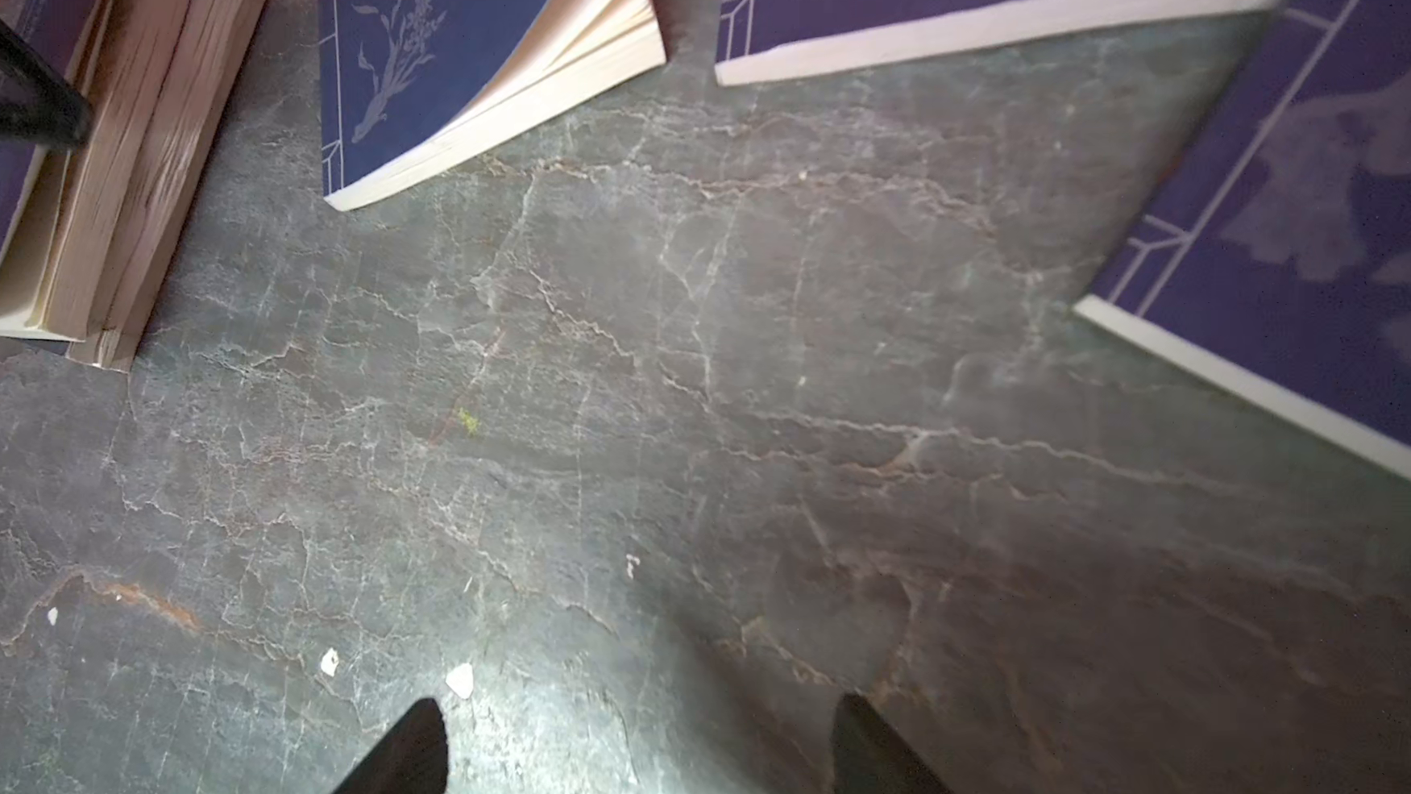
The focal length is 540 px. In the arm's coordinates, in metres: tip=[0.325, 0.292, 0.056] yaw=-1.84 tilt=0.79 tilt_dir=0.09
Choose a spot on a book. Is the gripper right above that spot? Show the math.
Book: at (469, 44)
Going straight down, the gripper lands at: (695, 692)
Gap right in the image ≈ -0.066 m
Gap up in the image ≈ 0.181 m
Image right, in the arm's axes = (cos(yaw), sin(yaw)) = (cos(-1.84), sin(-1.84)) = (-0.266, -0.964)
Image up, in the arm's axes = (-sin(yaw), cos(yaw)) = (0.964, -0.266)
Move = gap right × image right + gap up × image up = -0.066 × (-0.266, -0.964) + 0.181 × (0.964, -0.266) = (0.192, 0.015) m
Target = tip + move = (0.325, 0.292) + (0.192, 0.015) = (0.517, 0.307) m
Length of the move = √(0.192² + 0.015²) = 0.193 m
Lined up (within 0.02 m)? 0.193 ≥ 0.02, so no
